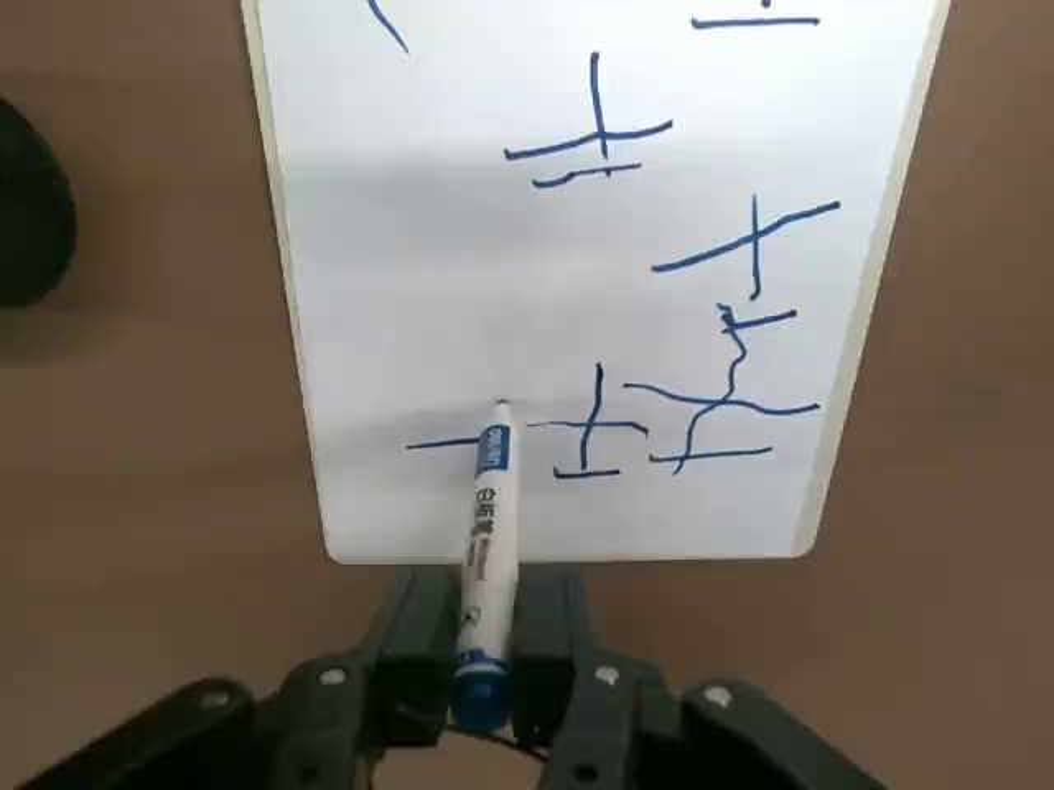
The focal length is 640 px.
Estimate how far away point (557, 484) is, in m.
0.272
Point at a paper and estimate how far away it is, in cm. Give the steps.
Pixel: (605, 214)
Endpoints: (287, 281), (876, 281)
Apparent size = 876 - 287 = 589 px
Physical size: about 21.9 cm
Depth = focal length * physical size / apparent size = 640 * 21.9 / 589 = 23.8 cm
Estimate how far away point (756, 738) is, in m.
0.086
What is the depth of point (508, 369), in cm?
24.9
